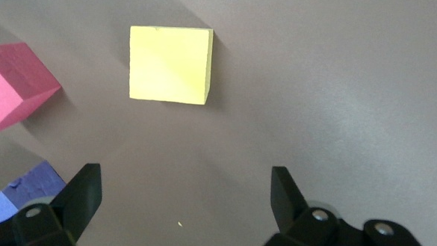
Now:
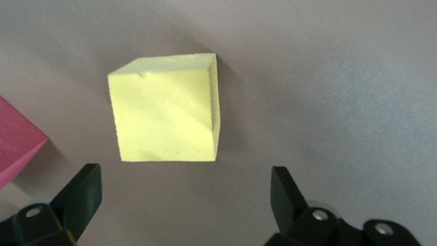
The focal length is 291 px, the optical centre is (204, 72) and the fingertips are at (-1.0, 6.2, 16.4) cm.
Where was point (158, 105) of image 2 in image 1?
[166, 56]
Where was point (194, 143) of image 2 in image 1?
[190, 88]
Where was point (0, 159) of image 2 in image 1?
[26, 89]
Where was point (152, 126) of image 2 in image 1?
[159, 71]
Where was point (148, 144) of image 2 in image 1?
[153, 86]
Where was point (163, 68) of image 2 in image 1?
[174, 28]
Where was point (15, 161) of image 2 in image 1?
[36, 94]
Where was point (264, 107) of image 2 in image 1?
[247, 78]
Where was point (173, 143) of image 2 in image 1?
[173, 88]
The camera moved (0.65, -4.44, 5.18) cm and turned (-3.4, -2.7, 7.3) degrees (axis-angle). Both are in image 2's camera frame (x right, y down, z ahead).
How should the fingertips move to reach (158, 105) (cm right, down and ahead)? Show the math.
Match in image 1: (166, 56)
Lens distortion: small
Corrected for the turn = (166, 56) rotated by (3.4, 2.7, -7.3) degrees = (177, 43)
Disparity in y = 43 - 105 = -62 px
Pixels from centre = 43 - 72 = -29 px
Depth = (focal length * move down - pixels from centre * move ahead) / disparity = (291 * (-4.44) - (-29) * 5.18) / (-62) = (-1292.04 - (-150.22)) / (-62) = -1141.82 / (-62) = 18.4 cm
Right of the camera = (x - centre x) * depth / focal length = (158 - 204) * 18.4 / 291 = -2.9 cm
Down from the camera = (y - centre y) * depth / focal length = (105 - 72) * 18.4 / 291 = 2.1 cm
Offset = (right, down, depth) - fingertips = (-2.9, 2.1, 18.4) - (-1.0, 6.2, 16.4) = (-1.9, -4.1, 2.0) cm
Would the fingertips close on that exact spot? no
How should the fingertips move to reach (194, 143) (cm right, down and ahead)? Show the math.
Match in image 1: (190, 88)
Lens distortion: small
Corrected for the turn = (190, 88) rotated by (3.4, 2.7, -7.3) degrees = (205, 72)
Disparity in y = 72 - 143 = -71 px
Pixels from centre = 72 - 72 = 0 px
Depth = (focal length * move down - pixels from centre * move ahead) / disparity = (291 * (-4.44) - 0 * 5.18) / (-71) = (-1292.04 - 0) / (-71) = -1292.04 / (-71) = 18.2 cm
Right of the camera = (x - centre x) * depth / focal length = (194 - 204) * 18.2 / 291 = -0.6 cm
Down from the camera = (y - centre y) * depth / focal length = (143 - 72) * 18.2 / 291 = 4.4 cm
Offset = (right, down, depth) - fingertips = (-0.6, 4.4, 18.2) - (-1.0, 6.2, 16.4) = (0.4, -1.8, 1.8) cm
Would the fingertips close on that exact spot? no
